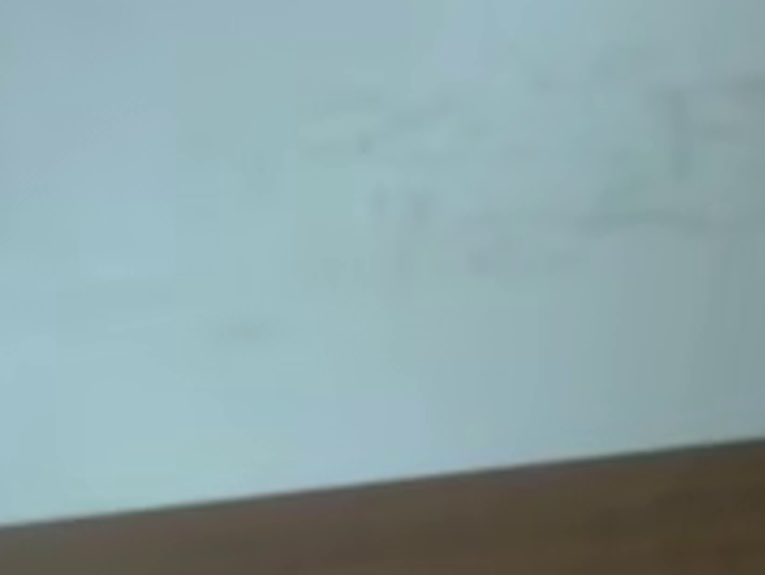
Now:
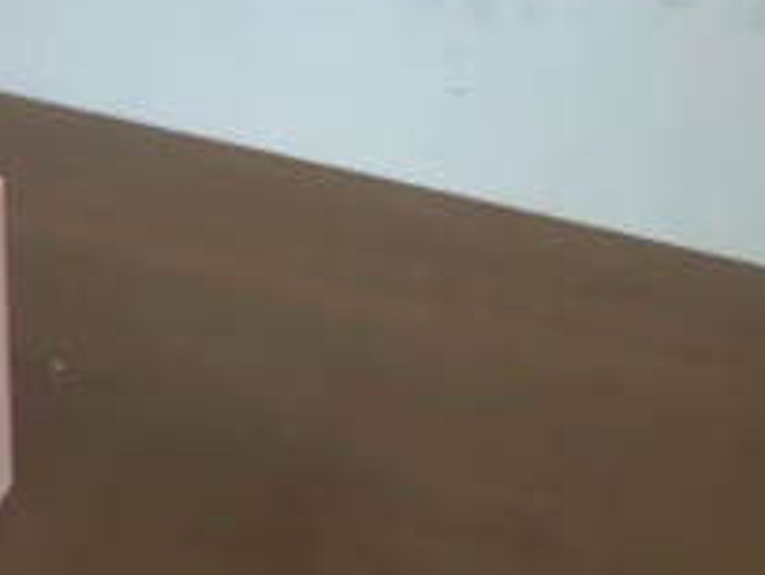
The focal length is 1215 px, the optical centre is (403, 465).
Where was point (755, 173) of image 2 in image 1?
[532, 387]
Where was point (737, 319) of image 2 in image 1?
[560, 524]
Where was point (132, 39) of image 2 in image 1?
out of view
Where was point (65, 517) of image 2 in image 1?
out of view
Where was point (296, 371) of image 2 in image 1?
out of view
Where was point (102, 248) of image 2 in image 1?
out of view
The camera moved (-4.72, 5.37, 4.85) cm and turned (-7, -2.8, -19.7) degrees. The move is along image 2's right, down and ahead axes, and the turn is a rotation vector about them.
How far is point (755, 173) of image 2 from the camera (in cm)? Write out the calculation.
Match in image 1: (532, 387)
Lens distortion: small
Corrected for the turn = (532, 387) rotated by (7, 2.8, 19.7) degrees = (638, 298)
Shift in y = 298 - 173 = 125 px
Pixels from centre = 298 - 465 = -167 px
Depth = (focal length × move down - pixels from centre × move ahead) / shift = (1215 × 5.37 - (-167) × 4.85) / 125 = (6524.55 - (-809.95)) / 125 = 7334.5 / 125 = 58.7 cm
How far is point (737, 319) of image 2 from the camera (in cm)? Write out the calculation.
Match in image 1: (560, 524)
Lens distortion: small
Corrected for the turn = (560, 524) rotated by (7, 2.8, 19.7) degrees = (616, 438)
Shift in x = 616 - 737 = -121 px
Pixels from centre = 616 - 403 = 213 px
Depth = (focal length × move right - pixels from centre × move ahead) / shift = (1215 × (-4.72) - 213 × 4.85) / (-121) = (-5734.8 - 1033.05) / (-121) = -6767.85 / (-121) = 55.9 cm
